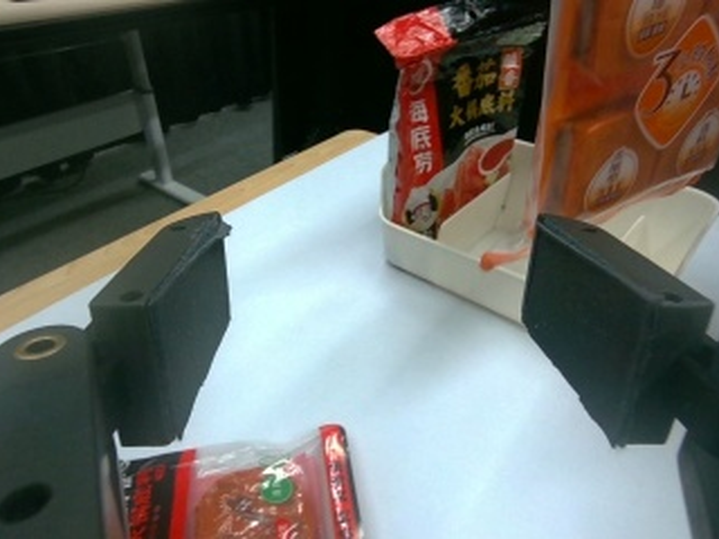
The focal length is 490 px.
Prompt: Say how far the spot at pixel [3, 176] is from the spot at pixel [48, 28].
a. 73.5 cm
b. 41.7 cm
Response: a

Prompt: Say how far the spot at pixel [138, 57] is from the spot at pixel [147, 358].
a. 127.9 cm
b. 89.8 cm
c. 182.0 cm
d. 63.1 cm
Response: c

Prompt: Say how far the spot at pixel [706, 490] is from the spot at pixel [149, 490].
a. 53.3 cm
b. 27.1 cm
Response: b

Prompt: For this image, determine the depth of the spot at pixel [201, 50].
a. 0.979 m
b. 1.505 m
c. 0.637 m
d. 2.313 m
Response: d

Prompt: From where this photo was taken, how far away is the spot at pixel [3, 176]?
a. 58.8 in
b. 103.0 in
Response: a

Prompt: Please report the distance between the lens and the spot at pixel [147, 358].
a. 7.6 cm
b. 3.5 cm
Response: a

